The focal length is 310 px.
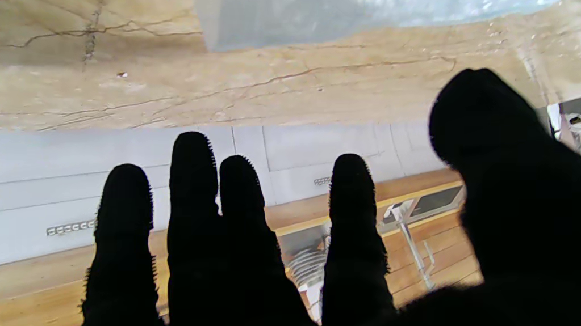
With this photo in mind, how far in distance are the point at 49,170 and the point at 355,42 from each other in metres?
0.319

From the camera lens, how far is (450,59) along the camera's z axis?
28.3 cm

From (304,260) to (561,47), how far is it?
0.375 metres

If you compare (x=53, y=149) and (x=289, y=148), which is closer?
(x=53, y=149)

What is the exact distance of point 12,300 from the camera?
0.904 feet

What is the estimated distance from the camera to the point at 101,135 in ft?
1.073

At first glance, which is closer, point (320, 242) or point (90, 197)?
point (90, 197)

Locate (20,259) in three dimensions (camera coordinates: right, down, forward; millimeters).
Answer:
(-264, 95, 283)

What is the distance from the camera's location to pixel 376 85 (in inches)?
12.63

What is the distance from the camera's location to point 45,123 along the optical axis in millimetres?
264

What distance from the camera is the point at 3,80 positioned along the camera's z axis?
177mm

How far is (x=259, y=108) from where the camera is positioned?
1.103 feet

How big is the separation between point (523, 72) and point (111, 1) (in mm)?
417

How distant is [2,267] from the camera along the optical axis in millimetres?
275

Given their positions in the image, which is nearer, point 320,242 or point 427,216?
point 320,242

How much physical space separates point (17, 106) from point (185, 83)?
131 millimetres

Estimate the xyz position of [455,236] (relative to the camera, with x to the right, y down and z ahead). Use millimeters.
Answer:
(333, 149, 669)

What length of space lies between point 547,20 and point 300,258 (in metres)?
0.371

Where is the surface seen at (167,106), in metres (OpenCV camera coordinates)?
(-0.116, -0.053, 0.279)

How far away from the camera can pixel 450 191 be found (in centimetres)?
71.5

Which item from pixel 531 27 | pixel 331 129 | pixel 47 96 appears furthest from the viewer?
pixel 331 129

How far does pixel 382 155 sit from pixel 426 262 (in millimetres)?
210

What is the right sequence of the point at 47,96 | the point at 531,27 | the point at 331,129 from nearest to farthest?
1. the point at 47,96
2. the point at 531,27
3. the point at 331,129
